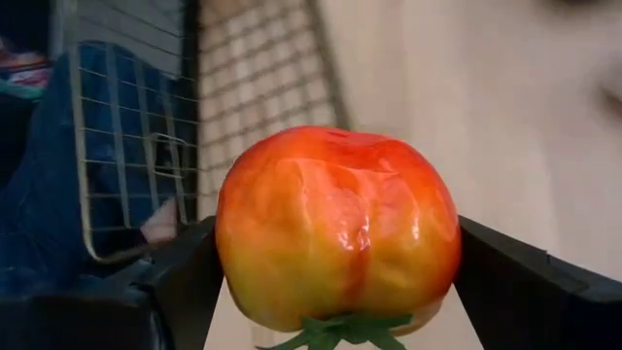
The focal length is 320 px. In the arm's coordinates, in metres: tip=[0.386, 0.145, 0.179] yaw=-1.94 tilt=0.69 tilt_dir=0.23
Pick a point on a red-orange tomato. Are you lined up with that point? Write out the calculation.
Red-orange tomato: pixel (338, 228)
Where the gripper would land if it went straight down: (341, 229)
Offset right in the image ≈ 0.012 m
Offset up in the image ≈ -0.002 m
Image right, in the arm's axes = (cos(yaw), sin(yaw)) = (cos(-1.94), sin(-1.94)) = (-0.361, -0.933)
Image up, in the arm's axes = (-sin(yaw), cos(yaw)) = (0.933, -0.361)
Move = offset right × image right + offset up × image up = 0.012 × (-0.361, -0.933) + (-0.002) × (0.933, -0.361) = (-0.006, -0.010) m
Target = tip + move = (0.386, 0.145) + (-0.006, -0.010) = (0.380, 0.135) m
Distance to move = √((-0.006)² + (-0.010)²) = 0.012 m
Lined up (within 0.02 m)? 0.012 < 0.02, so yes
